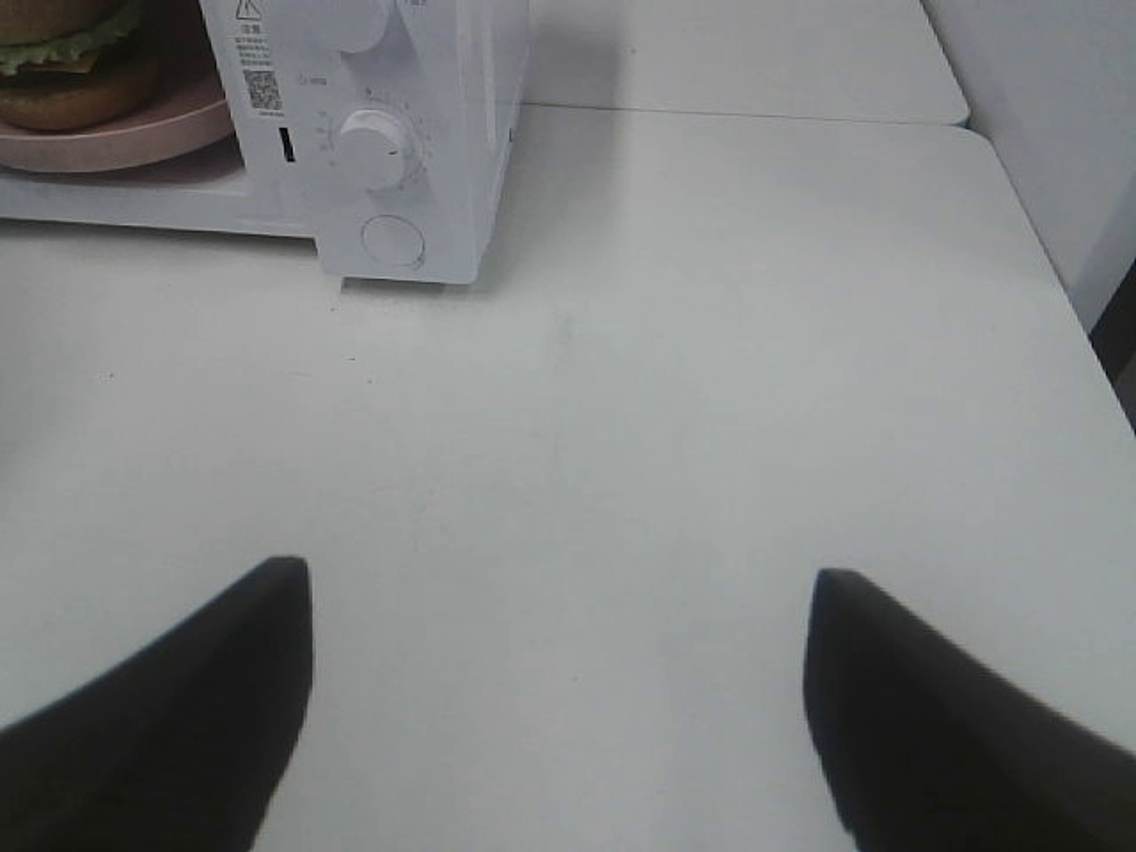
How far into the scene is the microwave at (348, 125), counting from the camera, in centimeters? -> Roughly 43.5 cm from the viewpoint.
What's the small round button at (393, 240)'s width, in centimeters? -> I'd estimate 3.4 cm.
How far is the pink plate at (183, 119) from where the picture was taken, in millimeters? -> Estimated at 508 mm.
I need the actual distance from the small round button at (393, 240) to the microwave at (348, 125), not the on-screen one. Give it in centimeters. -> Approximately 7.6 cm.
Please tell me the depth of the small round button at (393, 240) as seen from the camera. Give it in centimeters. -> That's 49.5 cm.
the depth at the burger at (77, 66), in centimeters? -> Close to 51.1 cm.
